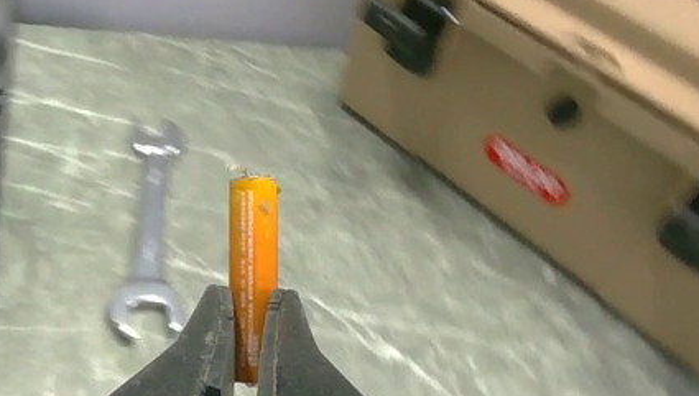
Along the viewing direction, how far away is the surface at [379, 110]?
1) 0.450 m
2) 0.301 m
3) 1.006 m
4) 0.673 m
4
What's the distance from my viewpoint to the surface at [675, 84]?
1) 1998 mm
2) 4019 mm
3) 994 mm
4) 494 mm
4
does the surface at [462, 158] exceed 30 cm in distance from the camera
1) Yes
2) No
1
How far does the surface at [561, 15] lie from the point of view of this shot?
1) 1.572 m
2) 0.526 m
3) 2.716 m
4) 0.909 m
2
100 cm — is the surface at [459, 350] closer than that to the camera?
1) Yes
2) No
1
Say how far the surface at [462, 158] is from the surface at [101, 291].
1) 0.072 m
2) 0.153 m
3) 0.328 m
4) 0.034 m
3
